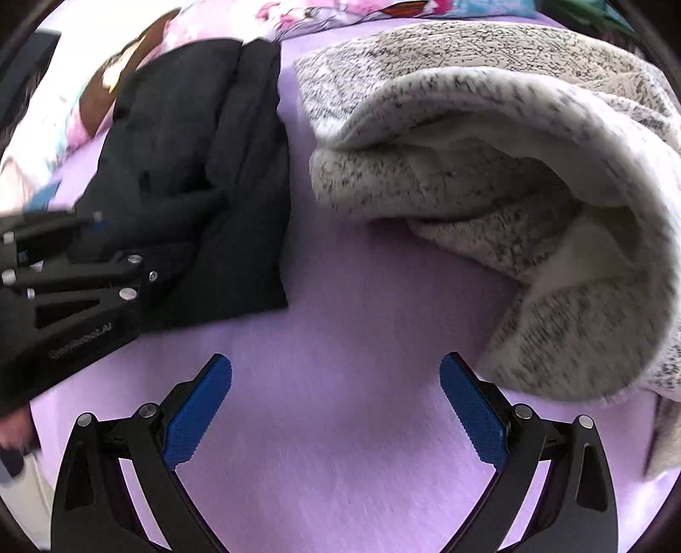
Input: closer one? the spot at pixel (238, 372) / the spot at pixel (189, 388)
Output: the spot at pixel (189, 388)
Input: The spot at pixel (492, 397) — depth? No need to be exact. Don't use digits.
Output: seven centimetres
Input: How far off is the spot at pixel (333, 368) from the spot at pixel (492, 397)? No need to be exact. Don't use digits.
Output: ten centimetres
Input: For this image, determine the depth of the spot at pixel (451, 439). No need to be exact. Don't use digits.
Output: thirteen centimetres
